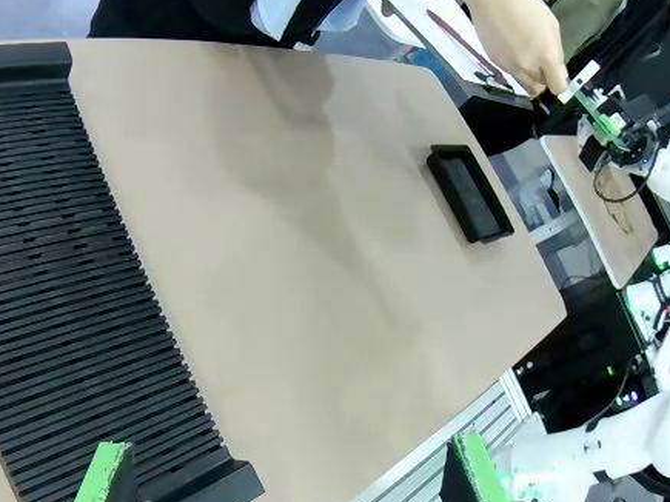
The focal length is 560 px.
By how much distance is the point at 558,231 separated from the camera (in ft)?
6.465

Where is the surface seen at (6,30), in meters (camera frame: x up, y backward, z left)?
(0.750, -1.512, 1.052)

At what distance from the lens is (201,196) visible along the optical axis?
59.4 cm

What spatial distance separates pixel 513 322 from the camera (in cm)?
91.5

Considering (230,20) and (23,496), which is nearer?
(23,496)

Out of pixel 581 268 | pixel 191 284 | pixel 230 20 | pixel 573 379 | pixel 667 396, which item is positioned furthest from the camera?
pixel 581 268

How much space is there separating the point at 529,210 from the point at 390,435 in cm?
187.4

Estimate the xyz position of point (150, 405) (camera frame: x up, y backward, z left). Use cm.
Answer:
(-12.5, -42.4, 15.0)

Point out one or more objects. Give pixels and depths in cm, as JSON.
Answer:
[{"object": "PCB", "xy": [590, 99], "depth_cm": 68.5}]

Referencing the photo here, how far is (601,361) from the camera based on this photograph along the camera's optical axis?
1.933 m

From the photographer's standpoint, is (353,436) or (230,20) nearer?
(353,436)

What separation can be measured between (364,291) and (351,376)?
12.0cm

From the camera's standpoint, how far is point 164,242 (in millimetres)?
536

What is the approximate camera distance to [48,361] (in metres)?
0.385

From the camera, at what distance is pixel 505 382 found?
108.2 centimetres

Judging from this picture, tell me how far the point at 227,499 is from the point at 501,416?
0.758m

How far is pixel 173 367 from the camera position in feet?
1.494

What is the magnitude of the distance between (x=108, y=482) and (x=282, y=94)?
725mm
